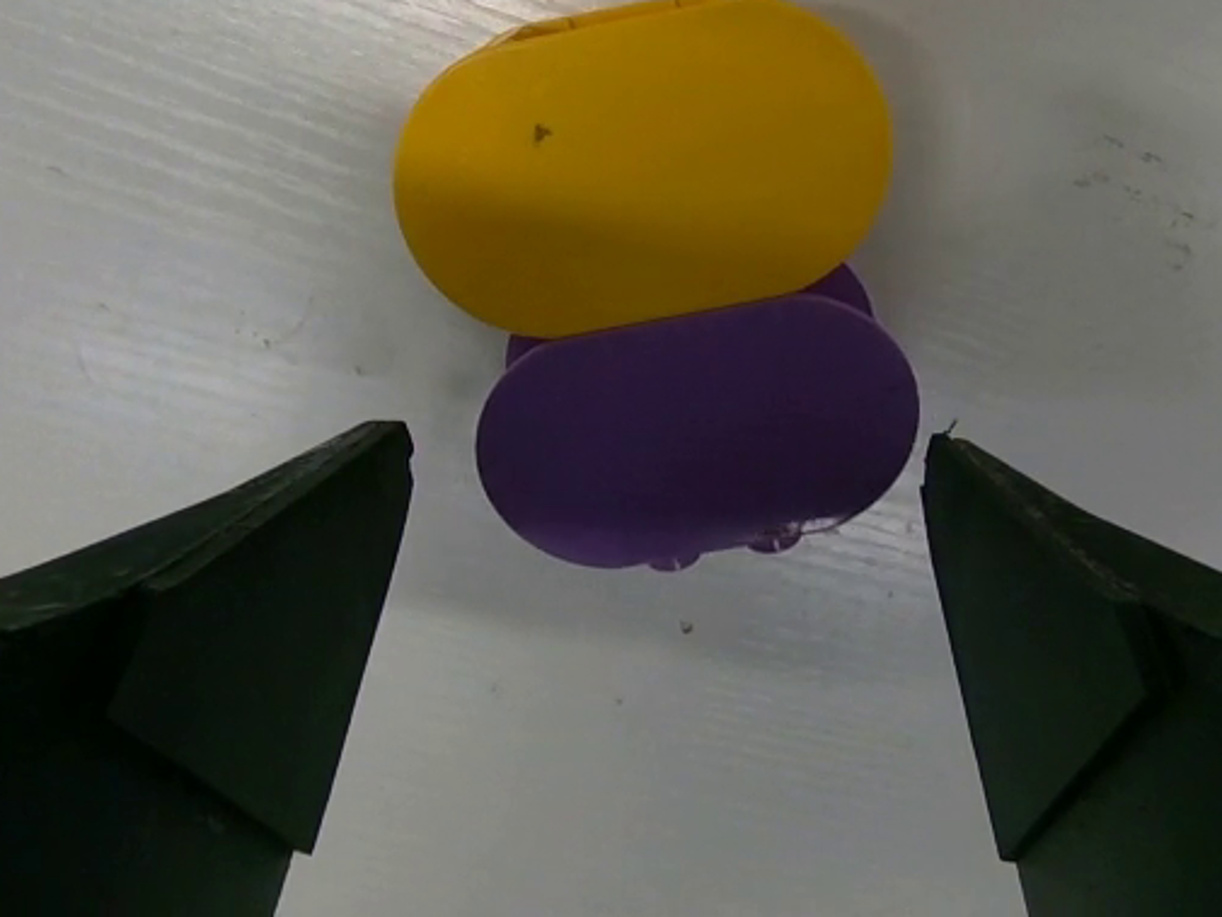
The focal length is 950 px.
Input: How far away from the viewer does the yellow lego near (642, 156) sit?
Output: 11.9 centimetres or so.
Input: I need the length of the purple lego near (700, 429).
Output: Roughly 6.4 centimetres.
Input: camera to the purple lego near (700, 429) distance pls
Output: About 13.4 centimetres.
